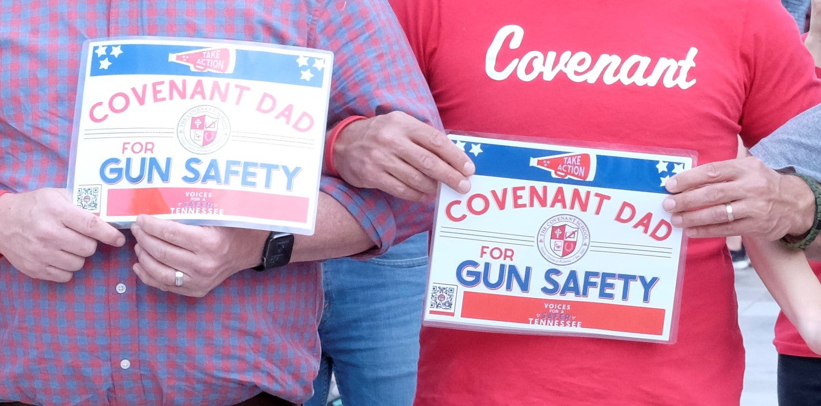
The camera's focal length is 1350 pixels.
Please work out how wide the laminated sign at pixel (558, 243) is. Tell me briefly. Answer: In reality, the laminated sign at pixel (558, 243) is 27 cm wide.
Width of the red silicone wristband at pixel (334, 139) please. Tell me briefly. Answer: The real width of the red silicone wristband at pixel (334, 139) is roughly 1 cm.
